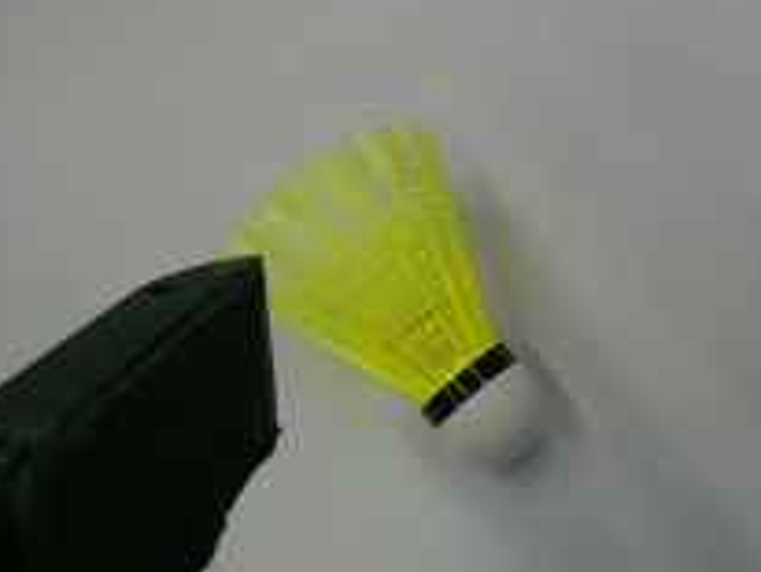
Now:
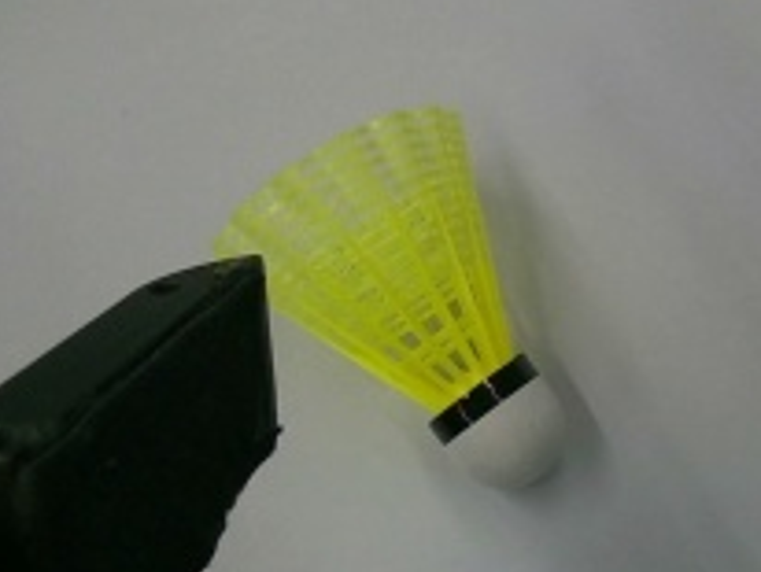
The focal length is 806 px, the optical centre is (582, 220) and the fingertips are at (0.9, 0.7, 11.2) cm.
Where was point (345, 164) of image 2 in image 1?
[336, 174]
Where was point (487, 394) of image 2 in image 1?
[473, 377]
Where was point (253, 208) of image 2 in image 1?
[253, 217]
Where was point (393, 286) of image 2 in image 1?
[383, 283]
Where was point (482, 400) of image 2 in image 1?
[468, 383]
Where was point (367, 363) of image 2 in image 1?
[361, 358]
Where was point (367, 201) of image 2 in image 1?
[357, 206]
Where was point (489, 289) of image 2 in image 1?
[469, 285]
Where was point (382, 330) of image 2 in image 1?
[374, 324]
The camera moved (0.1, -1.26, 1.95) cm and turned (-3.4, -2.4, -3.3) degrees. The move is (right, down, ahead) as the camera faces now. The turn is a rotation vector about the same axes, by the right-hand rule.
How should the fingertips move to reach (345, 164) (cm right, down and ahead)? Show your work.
In image 1: (336, 174)
Lens distortion: small
Corrected for the turn = (336, 174) rotated by (3.4, 2.4, 3.3) degrees = (376, 114)
Shift in y = 114 − 164 = -50 px
Pixels from centre = 114 − 220 = -106 px
Depth = (focal length × move down − pixels from centre × move ahead) / shift = (806 × (-1.26) − (-106) × 1.95) / (-50) = (-1015.56 − (-206.7)) / (-50) = -808.86 / (-50) = 16.2 cm
Right of the camera = (x − centre x) × depth / focal length = (345 − 582) × 16.2 / 806 = -4.8 cm
Down from the camera = (y − centre y) × depth / focal length = (164 − 220) × 16.2 / 806 = -1.1 cm
From the fingertips = (right, down, depth) − fingertips = (-4.8, -1.1, 16.2) − (0.9, 0.7, 11.2) = (-5.7, -1.8, 5.0) cm
Between the fingers? no
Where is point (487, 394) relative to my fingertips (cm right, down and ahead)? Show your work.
In image 1: (473, 377)
Lens distortion: small
Corrected for the turn = (473, 377) rotated by (3.4, 2.4, 3.3) degrees = (501, 322)
Shift in y = 322 − 394 = -72 px
Pixels from centre = 322 − 220 = 102 px
Depth = (focal length × move down − pixels from centre × move ahead) / shift = (806 × (-1.26) − 102 × 1.95) / (-72) = (-1015.56 − 198.9) / (-72) = -1214.46 / (-72) = 16.9 cm
Right of the camera = (x − centre x) × depth / focal length = (487 − 582) × 16.9 / 806 = -2.0 cm
Down from the camera = (y − centre y) × depth / focal length = (394 − 220) × 16.9 / 806 = 3.6 cm
From the fingertips = (right, down, depth) − fingertips = (-2.0, 3.6, 16.9) − (0.9, 0.7, 11.2) = (-2.9, 2.9, 5.7) cm
Between the fingers? no
